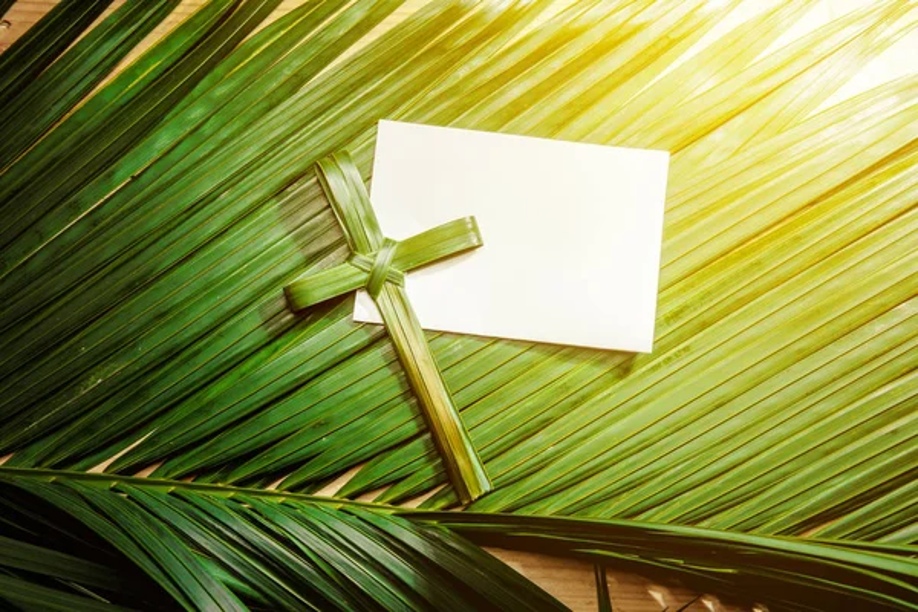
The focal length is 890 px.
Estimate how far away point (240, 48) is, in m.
0.43
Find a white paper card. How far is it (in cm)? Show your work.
Pixel: (528, 234)
Edge pixels: (372, 185), (657, 274)
Size in the image = √((657 - 372)² + (274 - 185)²) = 299 px
Real size ≈ 14.5 cm
Distance = focal length · real size / size in the image = 890 · 14.5 / 299 = 43.2 cm
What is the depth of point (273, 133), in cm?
42.5
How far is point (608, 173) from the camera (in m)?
0.43
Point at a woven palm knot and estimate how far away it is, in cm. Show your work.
Pixel: (380, 268)
Edge pixels: (378, 294), (384, 239)
Size in the image = √((384 - 378)² + (294 - 239)²) = 55 px
Real size ≈ 2.6 cm
Distance = focal length · real size / size in the image = 890 · 2.6 / 55 = 42.1 cm
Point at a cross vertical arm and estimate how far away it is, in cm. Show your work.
Pixel: (397, 306)
Edge pixels: (335, 153), (476, 496)
Size in the image = √((476 - 335)² + (496 - 153)²) = 371 px
Real size ≈ 17.7 cm
Distance = focal length · real size / size in the image = 890 · 17.7 / 371 = 42.5 cm
